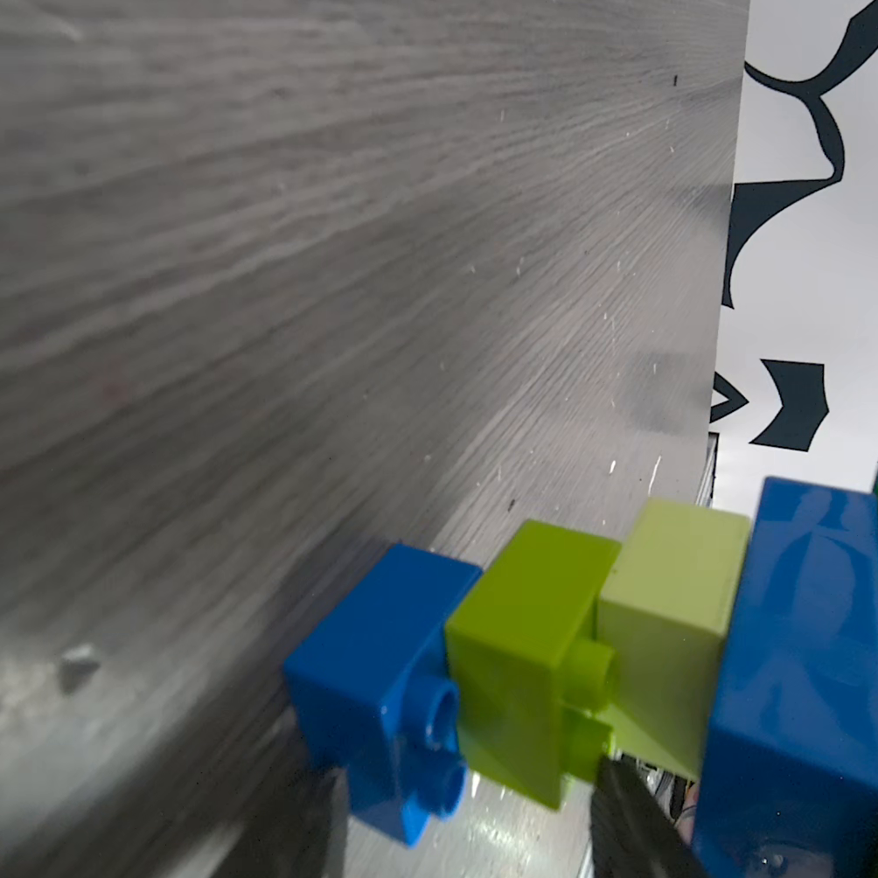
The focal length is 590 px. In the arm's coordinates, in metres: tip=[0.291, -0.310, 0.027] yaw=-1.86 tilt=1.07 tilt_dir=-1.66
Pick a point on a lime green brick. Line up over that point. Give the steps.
Lime green brick: at (514, 663)
Going straight down, the gripper lands at: (370, 764)
Gap right in the image ≈ -0.003 m
Gap up in the image ≈ 0.030 m
Image right, in the arm's axes = (cos(yaw), sin(yaw)) = (cos(-1.86), sin(-1.86)) = (-0.285, -0.958)
Image up, in the arm's axes = (-sin(yaw), cos(yaw)) = (0.958, -0.285)
Move = gap right × image right + gap up × image up = -0.003 × (-0.285, -0.958) + 0.030 × (0.958, -0.285) = (0.030, -0.006) m
Goal = tip + move = (0.291, -0.310) + (0.030, -0.006) = (0.321, -0.316) m
Length of the move = √(0.030² + (-0.006)²) = 0.031 m
Lined up already (within 0.02 m)? 0.031 ≥ 0.02, so no
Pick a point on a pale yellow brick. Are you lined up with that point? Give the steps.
Pale yellow brick: at (672, 615)
Going straight down, the gripper lands at: (370, 764)
Gap right in the image ≈ 0.012 m
Gap up in the image ≈ 0.035 m
Image right, in the arm's axes = (cos(yaw), sin(yaw)) = (cos(-1.86), sin(-1.86)) = (-0.285, -0.958)
Image up, in the arm's axes = (-sin(yaw), cos(yaw)) = (0.958, -0.285)
Move = gap right × image right + gap up × image up = 0.012 × (-0.285, -0.958) + 0.035 × (0.958, -0.285) = (0.030, -0.021) m
Goal = tip + move = (0.291, -0.310) + (0.030, -0.021) = (0.321, -0.331) m
Length of the move = √(0.030² + (-0.021)²) = 0.037 m
Lined up (within 0.02 m)? 0.037 ≥ 0.02, so no
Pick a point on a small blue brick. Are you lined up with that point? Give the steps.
Small blue brick: at (379, 680)
Going straight down, the gripper lands at: (370, 764)
Gap right in the image ≈ -0.014 m
Gap up in the image ≈ 0.029 m
Image right, in the arm's axes = (cos(yaw), sin(yaw)) = (cos(-1.86), sin(-1.86)) = (-0.285, -0.958)
Image up, in the arm's axes = (-sin(yaw), cos(yaw)) = (0.958, -0.285)
Move = gap right × image right + gap up × image up = -0.014 × (-0.285, -0.958) + 0.029 × (0.958, -0.285) = (0.032, 0.005) m
Goal = tip + move = (0.291, -0.310) + (0.032, 0.005) = (0.323, -0.305) m
Length of the move = √(0.032² + 0.005²) = 0.032 m
Lined up (within 0.02 m)? 0.032 ≥ 0.02, so no
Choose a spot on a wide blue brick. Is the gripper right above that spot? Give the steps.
Wide blue brick: at (798, 672)
Going straight down, the gripper lands at: (370, 764)
Gap right in the image ≈ 0.008 m
Gap up in the image ≈ 0.033 m
Image right, in the arm's axes = (cos(yaw), sin(yaw)) = (cos(-1.86), sin(-1.86)) = (-0.285, -0.958)
Image up, in the arm's axes = (-sin(yaw), cos(yaw)) = (0.958, -0.285)
Move = gap right × image right + gap up × image up = 0.008 × (-0.285, -0.958) + 0.033 × (0.958, -0.285) = (0.029, -0.017) m
Goal = tip + move = (0.291, -0.310) + (0.029, -0.017) = (0.320, -0.327) m
Length of the move = √(0.029² + (-0.017)²) = 0.034 m
Lined up (within 0.02 m)? 0.034 ≥ 0.02, so no
